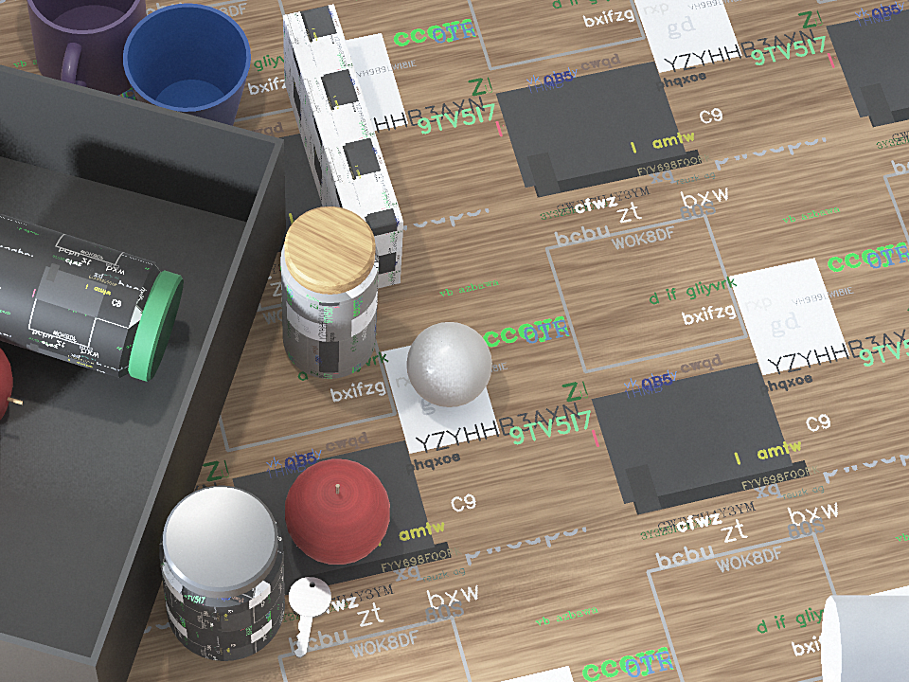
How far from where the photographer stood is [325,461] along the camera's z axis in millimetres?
1866

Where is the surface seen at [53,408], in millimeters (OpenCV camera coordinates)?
(-266, 45, 1928)

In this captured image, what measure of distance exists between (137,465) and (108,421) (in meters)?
0.038

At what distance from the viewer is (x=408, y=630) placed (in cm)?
187.1

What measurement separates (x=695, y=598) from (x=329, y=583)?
0.781ft

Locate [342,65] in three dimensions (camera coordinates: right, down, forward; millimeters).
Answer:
(-76, -186, 1957)

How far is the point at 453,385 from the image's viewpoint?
1.901 metres

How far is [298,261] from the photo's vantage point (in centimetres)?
183.4

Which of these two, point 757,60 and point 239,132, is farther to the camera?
point 757,60

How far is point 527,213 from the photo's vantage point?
201.3 centimetres

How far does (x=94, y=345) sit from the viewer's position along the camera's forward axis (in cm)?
187.0

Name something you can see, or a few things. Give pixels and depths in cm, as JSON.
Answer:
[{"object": "jar", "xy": [329, 292], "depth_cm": 183.7}, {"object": "box", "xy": [340, 131], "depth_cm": 193.4}]

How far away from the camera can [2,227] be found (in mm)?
1878

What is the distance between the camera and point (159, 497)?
178.8 cm

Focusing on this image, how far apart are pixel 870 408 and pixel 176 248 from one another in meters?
0.484

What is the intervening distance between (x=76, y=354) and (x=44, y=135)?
0.578ft

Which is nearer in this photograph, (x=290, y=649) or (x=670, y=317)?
(x=290, y=649)
